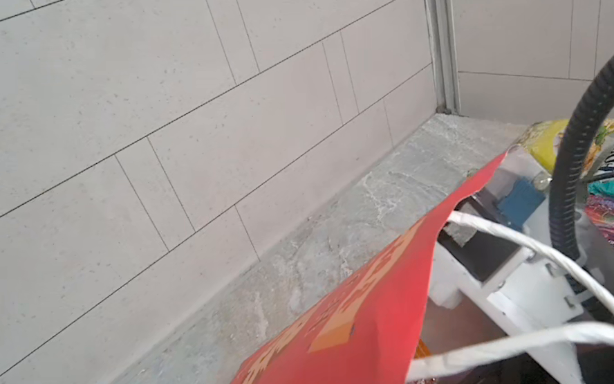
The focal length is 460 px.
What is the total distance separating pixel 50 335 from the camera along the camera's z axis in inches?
19.72

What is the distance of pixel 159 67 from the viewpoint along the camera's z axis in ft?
1.715

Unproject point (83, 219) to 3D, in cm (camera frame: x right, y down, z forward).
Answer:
(-21.9, 2.8, 50.1)

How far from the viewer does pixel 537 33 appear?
0.719 m

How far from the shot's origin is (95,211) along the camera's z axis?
1.663 ft

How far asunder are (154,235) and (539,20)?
0.639m

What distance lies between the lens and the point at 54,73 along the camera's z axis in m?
0.463

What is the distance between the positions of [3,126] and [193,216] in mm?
199

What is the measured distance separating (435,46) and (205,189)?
0.486 metres

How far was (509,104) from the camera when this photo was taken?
81.7cm

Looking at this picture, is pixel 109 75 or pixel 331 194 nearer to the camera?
pixel 109 75

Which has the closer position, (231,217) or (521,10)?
(231,217)

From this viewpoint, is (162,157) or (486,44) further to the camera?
(486,44)

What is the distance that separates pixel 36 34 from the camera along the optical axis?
1.475 ft

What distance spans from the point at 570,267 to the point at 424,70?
2.331 ft

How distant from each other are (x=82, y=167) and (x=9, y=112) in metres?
0.072

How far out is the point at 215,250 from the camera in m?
0.606

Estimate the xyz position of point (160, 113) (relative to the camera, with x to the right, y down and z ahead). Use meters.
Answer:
(-0.153, -0.077, 0.531)

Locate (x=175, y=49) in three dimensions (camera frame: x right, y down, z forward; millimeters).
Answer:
(-135, -140, 529)

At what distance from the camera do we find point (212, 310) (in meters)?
0.570

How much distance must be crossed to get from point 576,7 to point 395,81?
0.956 feet

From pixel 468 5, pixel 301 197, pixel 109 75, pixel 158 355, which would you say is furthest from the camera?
pixel 468 5

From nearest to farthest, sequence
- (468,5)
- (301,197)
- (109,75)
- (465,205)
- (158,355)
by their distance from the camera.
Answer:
(465,205), (109,75), (158,355), (301,197), (468,5)
